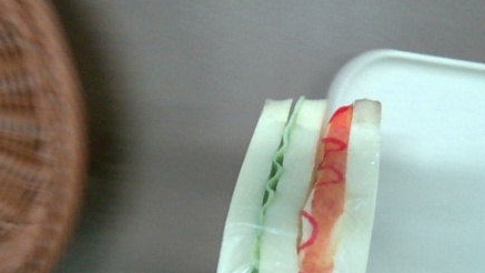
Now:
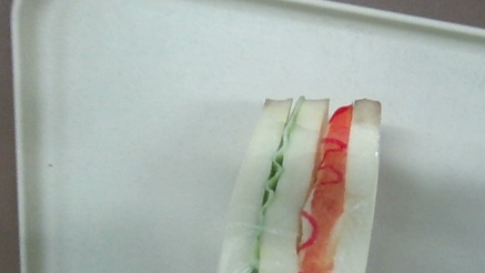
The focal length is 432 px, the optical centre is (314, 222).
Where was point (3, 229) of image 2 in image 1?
hidden
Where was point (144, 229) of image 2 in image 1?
[402, 259]
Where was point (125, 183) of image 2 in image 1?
[392, 223]
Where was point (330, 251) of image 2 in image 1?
moved
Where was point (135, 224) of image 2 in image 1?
[395, 256]
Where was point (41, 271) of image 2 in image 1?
out of view
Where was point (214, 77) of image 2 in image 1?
[479, 136]
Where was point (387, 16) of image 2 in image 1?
out of view
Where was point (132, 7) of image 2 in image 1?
[419, 83]
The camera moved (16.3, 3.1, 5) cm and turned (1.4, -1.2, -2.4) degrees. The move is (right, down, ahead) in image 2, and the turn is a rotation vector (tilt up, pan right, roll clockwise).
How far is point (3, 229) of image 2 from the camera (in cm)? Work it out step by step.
In image 1: hidden, so can't triangulate
Estimated depth ≈ 25.2 cm
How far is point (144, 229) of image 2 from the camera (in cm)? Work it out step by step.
In image 1: (402, 259)
Lens distortion: small
Corrected for the turn = (402, 259) rotated by (-1.4, 1.2, 2.4) degrees = (410, 274)
Disparity in x = 410 − 144 = 266 px
Pixels from centre = 410 − 314 = 96 px
Depth = (focal length × move right − pixels from centre × move ahead) / disparity = (432 × 16.3 − 96 × 5) / 266 = (7041.6 − 480) / 266 = 6561.6 / 266 = 24.7 cm
